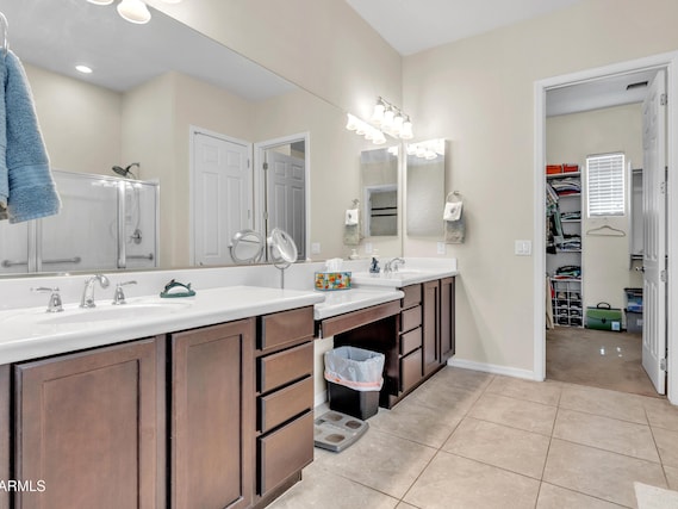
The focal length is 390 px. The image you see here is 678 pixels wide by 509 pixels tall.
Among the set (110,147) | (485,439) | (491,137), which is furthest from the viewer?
(491,137)

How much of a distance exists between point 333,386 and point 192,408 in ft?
4.40

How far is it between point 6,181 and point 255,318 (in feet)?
2.57

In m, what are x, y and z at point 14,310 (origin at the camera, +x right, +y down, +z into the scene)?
(-1.05, 0.18, 1.26)

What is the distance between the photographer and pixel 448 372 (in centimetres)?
317

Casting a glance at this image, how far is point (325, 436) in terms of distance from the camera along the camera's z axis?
2065 mm

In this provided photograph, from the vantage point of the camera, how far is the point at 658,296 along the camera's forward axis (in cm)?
260

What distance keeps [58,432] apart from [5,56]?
3.20ft

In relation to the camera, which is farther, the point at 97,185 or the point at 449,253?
the point at 449,253

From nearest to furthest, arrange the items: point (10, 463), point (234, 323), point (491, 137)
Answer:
1. point (10, 463)
2. point (234, 323)
3. point (491, 137)

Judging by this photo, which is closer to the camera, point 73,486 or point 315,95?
point 73,486

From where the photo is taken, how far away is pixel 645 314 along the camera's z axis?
9.99 ft

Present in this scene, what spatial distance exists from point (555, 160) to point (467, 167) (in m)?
2.52

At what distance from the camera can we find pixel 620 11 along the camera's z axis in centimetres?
267

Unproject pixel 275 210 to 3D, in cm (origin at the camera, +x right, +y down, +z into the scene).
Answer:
(-37, -26, 227)

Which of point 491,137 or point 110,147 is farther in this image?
point 491,137

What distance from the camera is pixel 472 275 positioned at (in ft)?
10.6

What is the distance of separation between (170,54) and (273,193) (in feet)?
2.77

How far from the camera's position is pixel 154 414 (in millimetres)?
1080

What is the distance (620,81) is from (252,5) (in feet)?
12.4

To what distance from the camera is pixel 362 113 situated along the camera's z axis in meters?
3.12

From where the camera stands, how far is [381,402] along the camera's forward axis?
96.0 inches

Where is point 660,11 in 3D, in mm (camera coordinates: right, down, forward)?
(2128, -1607, 2538)
